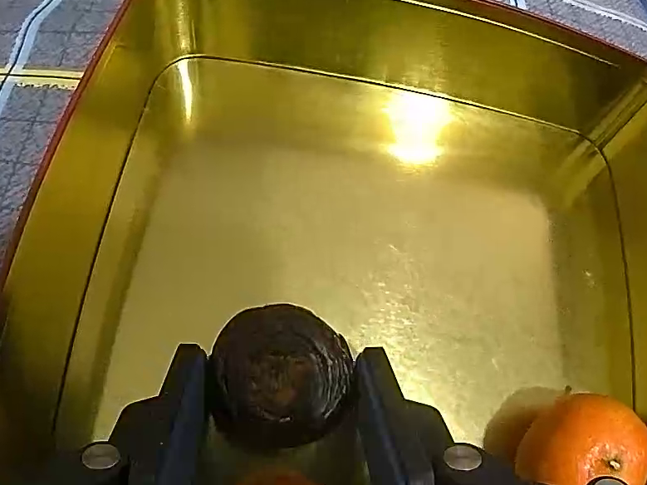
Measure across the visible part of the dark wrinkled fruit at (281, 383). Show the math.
Physical size ~ 3.4 cm
Opposite edges: (281, 304), (281, 448)
Size in the image = 448 - 304 = 144 px
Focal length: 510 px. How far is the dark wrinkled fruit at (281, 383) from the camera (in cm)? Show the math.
Distance from the camera = focal length * physical size / size in the image = 510 * 3.4 / 144 = 12.0 cm
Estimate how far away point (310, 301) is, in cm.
14.2
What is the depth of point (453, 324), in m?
0.142
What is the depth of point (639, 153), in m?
0.147
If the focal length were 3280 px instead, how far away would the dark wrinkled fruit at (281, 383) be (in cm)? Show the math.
Distance from the camera = focal length * physical size / size in the image = 3280 * 3.4 / 144 = 77.4 cm
